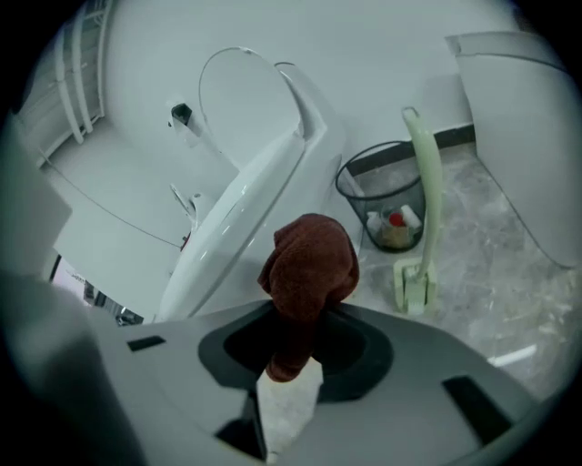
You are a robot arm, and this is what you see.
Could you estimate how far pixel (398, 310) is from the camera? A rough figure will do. 29 cm
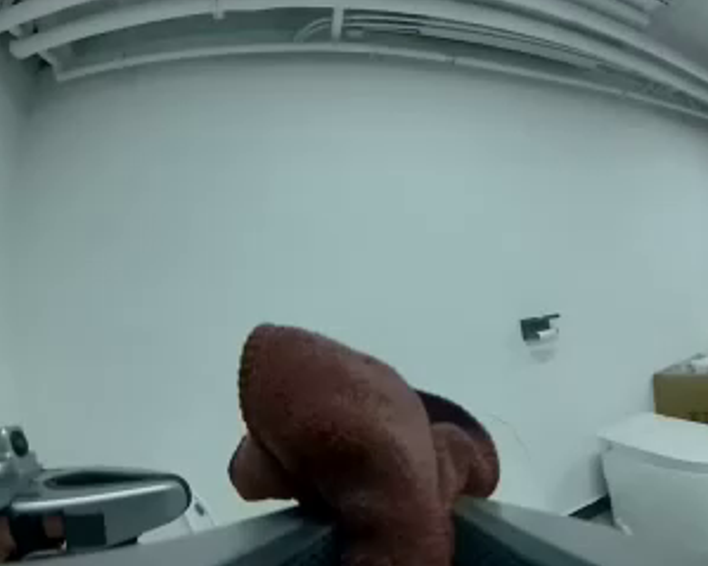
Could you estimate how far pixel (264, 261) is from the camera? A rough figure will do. 141 cm
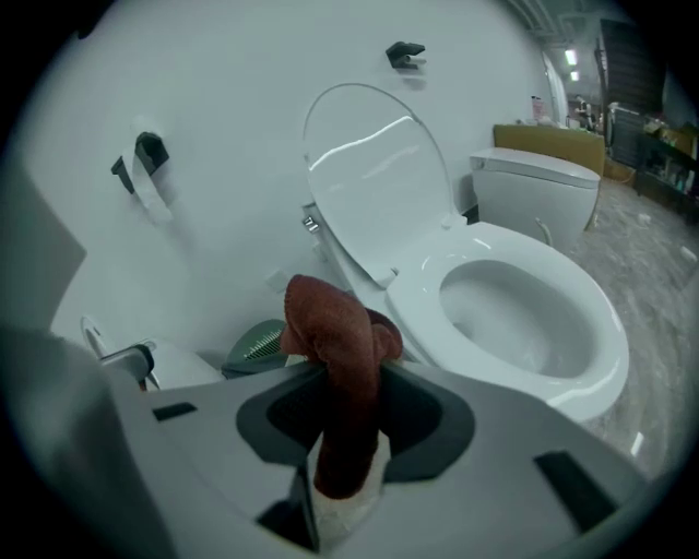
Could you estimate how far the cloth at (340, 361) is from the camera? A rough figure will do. 9 cm
